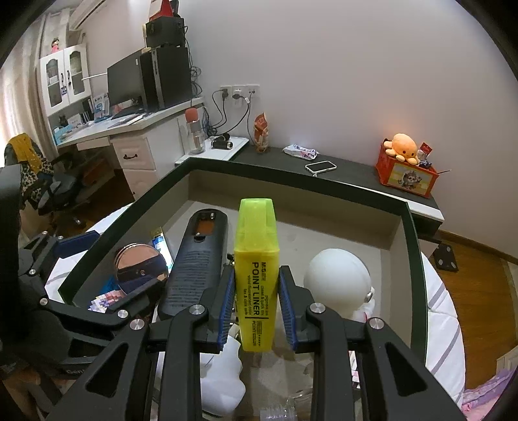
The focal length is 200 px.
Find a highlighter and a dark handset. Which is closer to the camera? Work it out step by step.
Highlighter: pixel (256, 275), depth ≈ 10.1 cm
Dark handset: pixel (197, 259), depth ≈ 16.2 cm
Depths: 10.1 < 16.2
Answer: highlighter
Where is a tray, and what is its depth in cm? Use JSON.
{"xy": [411, 227], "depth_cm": 14.9}
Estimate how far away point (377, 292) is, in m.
0.159
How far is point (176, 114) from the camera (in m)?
0.905
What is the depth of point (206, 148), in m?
1.081
